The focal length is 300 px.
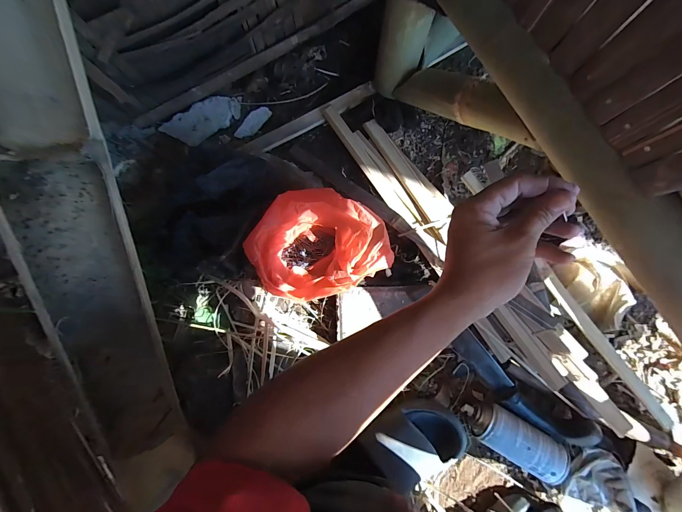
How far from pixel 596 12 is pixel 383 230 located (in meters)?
0.292

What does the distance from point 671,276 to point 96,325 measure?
0.571 metres

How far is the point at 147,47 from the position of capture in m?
0.421

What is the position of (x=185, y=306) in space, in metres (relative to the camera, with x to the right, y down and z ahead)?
(-0.276, 0.089, 0.532)

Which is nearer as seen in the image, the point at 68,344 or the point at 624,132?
the point at 624,132

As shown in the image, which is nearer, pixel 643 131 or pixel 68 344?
pixel 643 131

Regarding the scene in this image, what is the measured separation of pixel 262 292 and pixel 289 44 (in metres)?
0.443

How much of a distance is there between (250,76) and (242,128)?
9.8 centimetres

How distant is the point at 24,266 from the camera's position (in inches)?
10.86

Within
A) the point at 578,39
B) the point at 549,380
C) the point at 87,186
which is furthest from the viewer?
the point at 549,380

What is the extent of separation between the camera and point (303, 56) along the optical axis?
1.809ft

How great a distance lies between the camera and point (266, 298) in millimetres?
537

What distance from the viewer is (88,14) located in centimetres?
35.1

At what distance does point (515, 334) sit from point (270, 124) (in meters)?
0.552

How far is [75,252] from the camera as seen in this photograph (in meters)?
0.313

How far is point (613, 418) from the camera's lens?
44.2cm

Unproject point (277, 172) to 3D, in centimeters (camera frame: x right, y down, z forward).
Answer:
(-10.8, -14.1, 50.8)

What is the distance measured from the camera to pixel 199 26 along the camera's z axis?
1.415ft

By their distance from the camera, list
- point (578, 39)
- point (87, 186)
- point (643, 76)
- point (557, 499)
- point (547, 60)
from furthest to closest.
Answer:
point (557, 499) > point (87, 186) > point (547, 60) > point (578, 39) > point (643, 76)

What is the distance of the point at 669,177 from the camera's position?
234 millimetres

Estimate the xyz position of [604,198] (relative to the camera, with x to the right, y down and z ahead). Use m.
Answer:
(0.252, -0.055, 0.287)

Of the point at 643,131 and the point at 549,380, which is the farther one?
the point at 549,380

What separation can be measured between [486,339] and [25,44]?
0.633m
